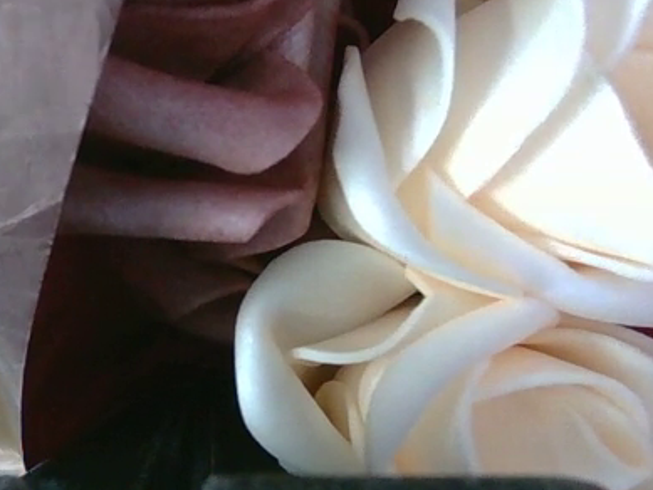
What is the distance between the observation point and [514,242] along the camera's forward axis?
0.07 m

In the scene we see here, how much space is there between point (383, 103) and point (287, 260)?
18mm

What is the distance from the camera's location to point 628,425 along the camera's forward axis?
0.07 m

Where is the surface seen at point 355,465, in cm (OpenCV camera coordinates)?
(0.3, 2.2, 7.3)

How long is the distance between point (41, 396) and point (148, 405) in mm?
19

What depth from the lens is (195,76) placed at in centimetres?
6.9

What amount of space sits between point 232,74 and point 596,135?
1.27 inches

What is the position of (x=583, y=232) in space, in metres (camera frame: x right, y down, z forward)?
(0.022, -0.001, 0.065)

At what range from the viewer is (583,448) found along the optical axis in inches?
2.76

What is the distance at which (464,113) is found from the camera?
6.7cm

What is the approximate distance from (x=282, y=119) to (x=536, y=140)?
22 mm

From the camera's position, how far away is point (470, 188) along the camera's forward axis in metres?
0.07

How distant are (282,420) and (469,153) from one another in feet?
0.10

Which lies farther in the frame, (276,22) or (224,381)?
(224,381)

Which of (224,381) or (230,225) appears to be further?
(224,381)

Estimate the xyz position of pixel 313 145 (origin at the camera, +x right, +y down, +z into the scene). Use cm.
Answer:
(-0.2, -1.0, 7.2)

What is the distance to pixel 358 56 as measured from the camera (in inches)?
2.84

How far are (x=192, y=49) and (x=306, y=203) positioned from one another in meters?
0.02

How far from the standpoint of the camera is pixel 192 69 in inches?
2.68

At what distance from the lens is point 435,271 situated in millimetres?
68
